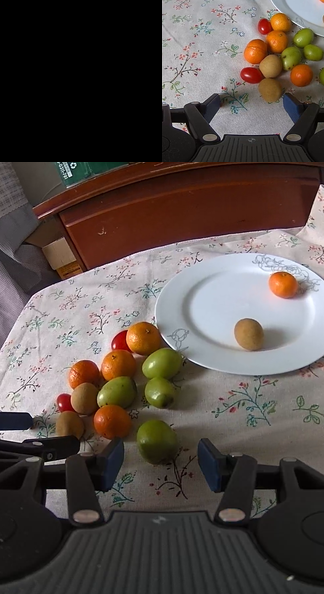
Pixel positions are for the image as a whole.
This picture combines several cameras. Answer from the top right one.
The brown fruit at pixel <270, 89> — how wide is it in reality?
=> It measures about 25 mm.
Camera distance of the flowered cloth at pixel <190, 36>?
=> It's 211 mm away.
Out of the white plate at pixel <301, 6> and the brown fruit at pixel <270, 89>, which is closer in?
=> The brown fruit is nearer the lens.
